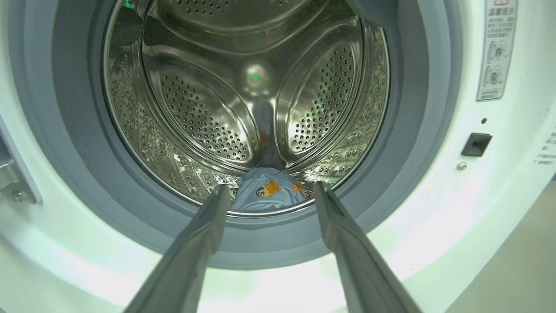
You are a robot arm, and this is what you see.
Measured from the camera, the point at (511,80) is 16 centimeters away.
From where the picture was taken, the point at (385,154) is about 21 centimeters away.
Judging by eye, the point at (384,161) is 21 centimeters from the camera.
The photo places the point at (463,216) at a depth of 21 centimeters.
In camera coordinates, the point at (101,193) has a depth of 18 centimeters.
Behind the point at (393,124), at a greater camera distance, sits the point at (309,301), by 7 centimeters.
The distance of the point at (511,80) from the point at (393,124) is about 9 centimeters.
